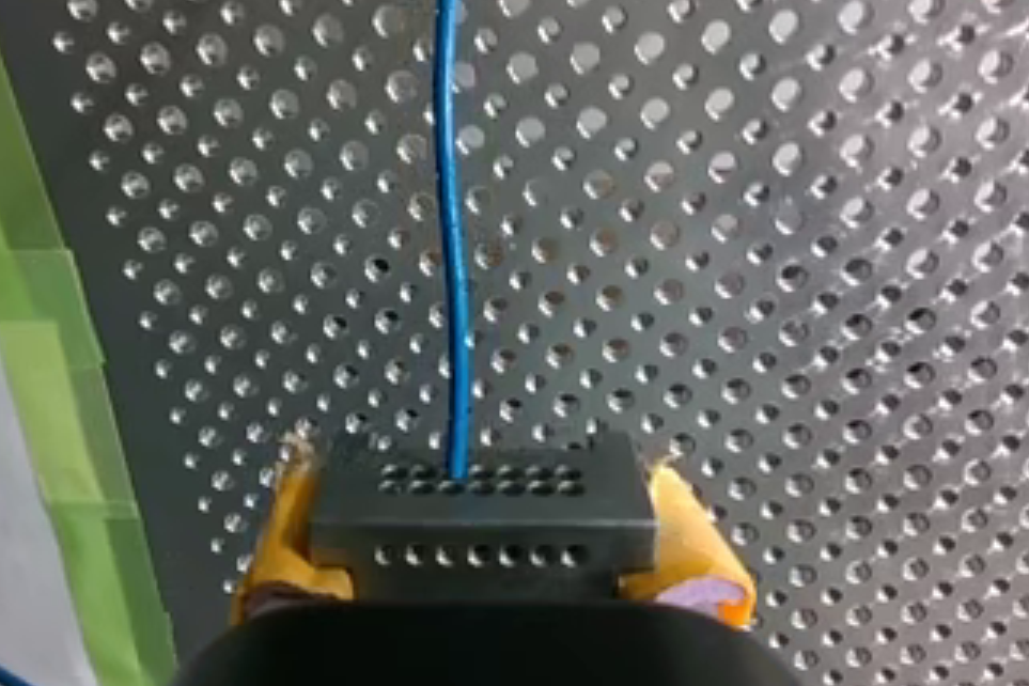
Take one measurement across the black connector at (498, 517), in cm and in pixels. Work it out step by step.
Physical span ≈ 4.1 cm
Endpoints: (312, 517), (652, 517)
Apparent span = 652 − 312 = 340 px
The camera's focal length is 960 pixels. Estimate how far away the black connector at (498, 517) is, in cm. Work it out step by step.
Distance from the camera = focal length × physical span ÷ apparent span = 960 × 4.1 ÷ 340 = 11.6 cm
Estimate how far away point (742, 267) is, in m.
0.324
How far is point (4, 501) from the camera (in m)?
0.408
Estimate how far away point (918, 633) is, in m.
0.374
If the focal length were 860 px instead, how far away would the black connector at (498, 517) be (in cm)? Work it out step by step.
Distance from the camera = focal length × physical span ÷ apparent span = 860 × 4.1 ÷ 340 = 10.4 cm
